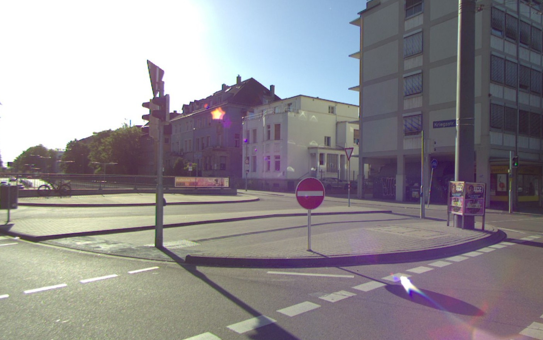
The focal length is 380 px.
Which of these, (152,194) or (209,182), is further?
(209,182)

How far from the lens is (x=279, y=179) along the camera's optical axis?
46.3 metres

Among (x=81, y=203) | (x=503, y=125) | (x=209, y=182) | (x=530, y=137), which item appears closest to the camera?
(x=81, y=203)

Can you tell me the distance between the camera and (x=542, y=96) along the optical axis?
27.9 m

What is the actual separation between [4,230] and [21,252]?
153 inches

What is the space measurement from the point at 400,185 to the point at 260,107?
92.4 feet

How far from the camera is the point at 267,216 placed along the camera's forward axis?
13.9 meters

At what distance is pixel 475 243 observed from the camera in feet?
27.2

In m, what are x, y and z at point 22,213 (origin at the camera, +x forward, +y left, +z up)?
(15.93, 10.13, -1.69)

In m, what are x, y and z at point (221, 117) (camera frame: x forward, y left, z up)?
(63.51, 8.17, 8.36)

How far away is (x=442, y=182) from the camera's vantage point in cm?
2915

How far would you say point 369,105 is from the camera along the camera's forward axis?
33702mm

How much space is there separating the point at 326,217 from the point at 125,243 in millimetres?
6894

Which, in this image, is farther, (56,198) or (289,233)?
(56,198)

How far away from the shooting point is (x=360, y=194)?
34205 mm

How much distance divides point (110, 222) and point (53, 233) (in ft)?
6.53

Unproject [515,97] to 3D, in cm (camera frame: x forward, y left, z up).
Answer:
(2587, -1686, 484)

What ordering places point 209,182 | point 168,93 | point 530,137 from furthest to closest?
point 209,182 → point 530,137 → point 168,93

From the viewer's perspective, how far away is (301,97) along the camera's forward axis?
46736 mm

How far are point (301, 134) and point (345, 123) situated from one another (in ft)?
21.4

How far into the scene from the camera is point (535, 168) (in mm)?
27236

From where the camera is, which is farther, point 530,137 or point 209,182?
point 209,182

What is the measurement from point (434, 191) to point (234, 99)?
39582mm
